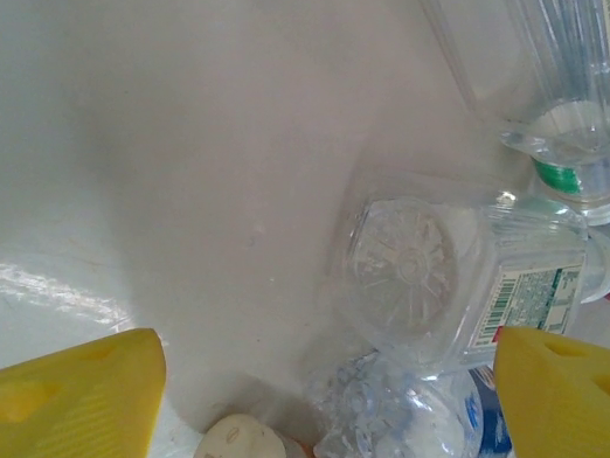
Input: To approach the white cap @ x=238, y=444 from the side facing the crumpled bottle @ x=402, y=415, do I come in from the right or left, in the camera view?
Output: right
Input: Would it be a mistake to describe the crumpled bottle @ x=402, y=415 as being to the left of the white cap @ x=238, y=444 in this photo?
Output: yes
